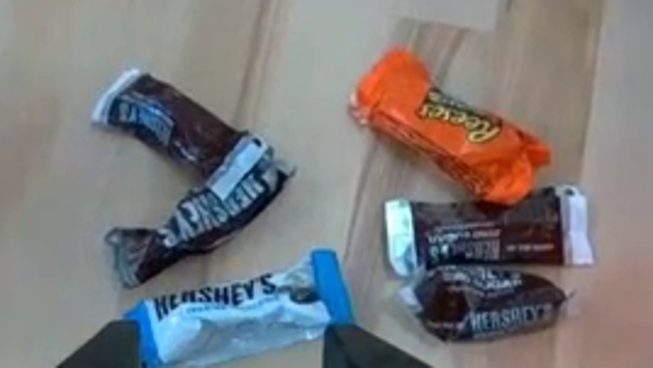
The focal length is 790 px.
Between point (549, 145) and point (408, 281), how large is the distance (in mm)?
84

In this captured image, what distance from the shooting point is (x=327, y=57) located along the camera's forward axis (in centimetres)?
35.3

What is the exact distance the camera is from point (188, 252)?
1.024 ft

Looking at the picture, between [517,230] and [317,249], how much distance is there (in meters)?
0.078

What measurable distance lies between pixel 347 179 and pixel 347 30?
67mm

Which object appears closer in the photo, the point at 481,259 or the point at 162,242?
the point at 162,242

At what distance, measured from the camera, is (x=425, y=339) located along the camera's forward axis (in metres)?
0.326

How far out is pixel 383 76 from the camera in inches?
13.61

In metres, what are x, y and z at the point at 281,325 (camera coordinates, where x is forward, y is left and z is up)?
(0.303, 0.018, -0.054)

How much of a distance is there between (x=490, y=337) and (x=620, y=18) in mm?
151

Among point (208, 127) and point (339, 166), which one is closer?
point (208, 127)

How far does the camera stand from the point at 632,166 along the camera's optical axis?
352mm

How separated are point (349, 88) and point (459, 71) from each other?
0.047m

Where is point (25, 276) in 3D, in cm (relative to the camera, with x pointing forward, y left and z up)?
(31.7, 12.7, -3.9)

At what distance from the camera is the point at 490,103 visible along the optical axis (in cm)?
35.4

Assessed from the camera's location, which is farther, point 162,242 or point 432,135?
point 432,135

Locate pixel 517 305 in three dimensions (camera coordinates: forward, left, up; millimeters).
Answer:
(312, -69, -46)

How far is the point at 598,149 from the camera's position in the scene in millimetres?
353

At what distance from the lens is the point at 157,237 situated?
30.6cm

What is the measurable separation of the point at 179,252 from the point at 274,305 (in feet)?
0.143

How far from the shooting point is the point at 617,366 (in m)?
0.330
